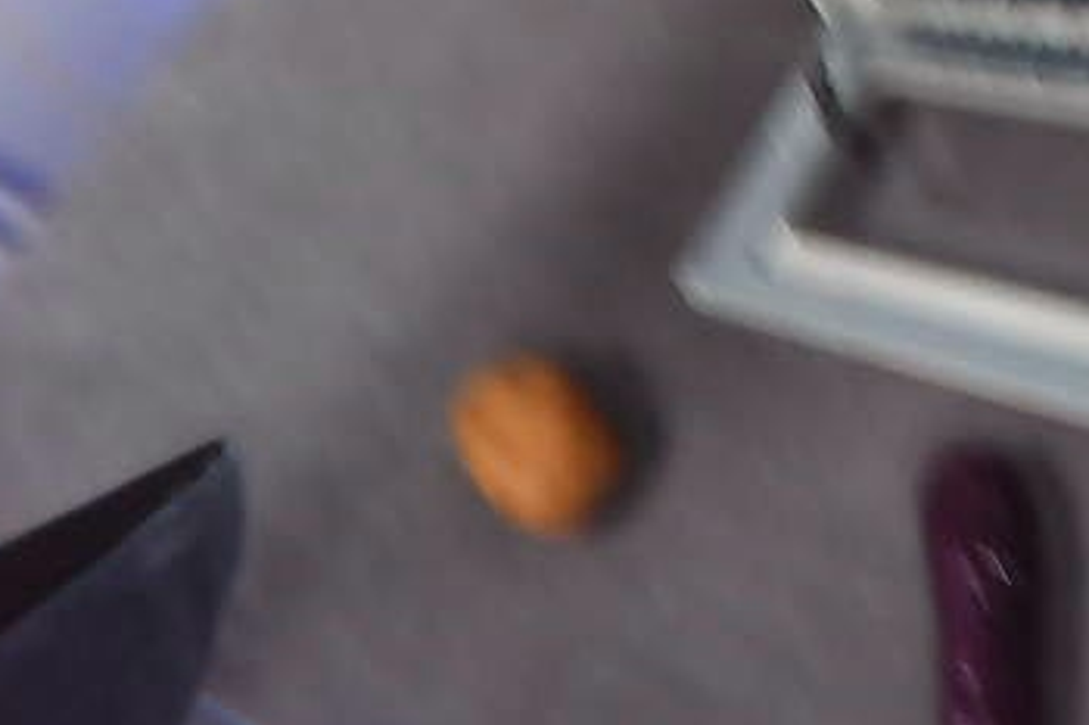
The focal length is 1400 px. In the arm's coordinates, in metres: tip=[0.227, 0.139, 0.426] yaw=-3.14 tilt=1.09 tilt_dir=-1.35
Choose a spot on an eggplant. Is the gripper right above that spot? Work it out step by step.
Eggplant: at (978, 521)
Spot straight below the gripper: below the picture
Offset right in the picture ≈ -0.057 m
Offset up in the picture ≈ 0.175 m
Picture right, in the arm's axes = (cos(yaw), sin(yaw)) = (cos(-3.14), sin(-3.14)) = (-1.000, -0.002)
Picture up, in the arm's axes = (-sin(yaw), cos(yaw)) = (0.002, -1.000)
Move = offset right × picture right + offset up × picture up = -0.057 × (-1.000, -0.002) + 0.175 × (0.002, -1.000) = (0.057, -0.175) m
Target = tip + move = (0.227, 0.139) + (0.057, -0.175) = (0.284, -0.036) m
Length of the move = √(0.057² + (-0.175)²) = 0.184 m
Lined up (within 0.02 m)? 0.184 ≥ 0.02, so no
